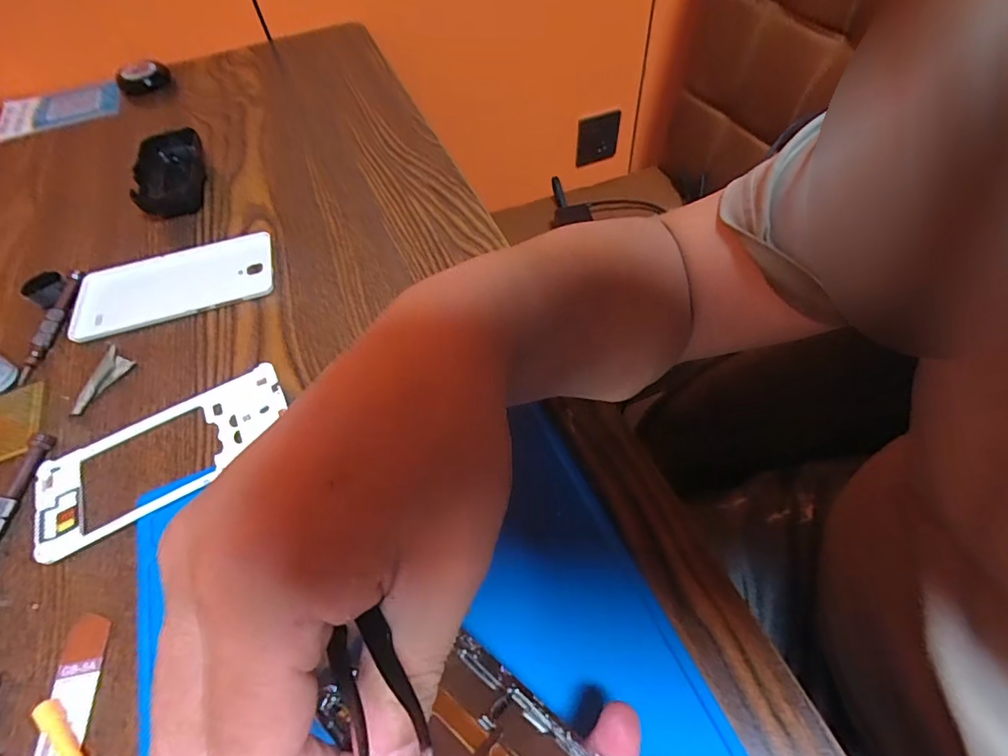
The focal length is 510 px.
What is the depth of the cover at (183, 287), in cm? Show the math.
Edges: (71, 312), (272, 261)
Physical size ~ 15.6 cm
Size in the image = sqrt((272 - 71)**2 + (312 - 261)**2) = 207 px
Depth = focal length * physical size / size in the image = 510 * 15.6 / 207 = 38.4 cm
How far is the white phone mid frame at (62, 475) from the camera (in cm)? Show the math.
Edges: (33, 520), (284, 395)
Physical size ~ 16.7 cm
Size in the image = sqrt((284 - 33)**2 + (520 - 395)**2) = 280 px
Depth = focal length * physical size / size in the image = 510 * 16.7 / 280 = 30.4 cm
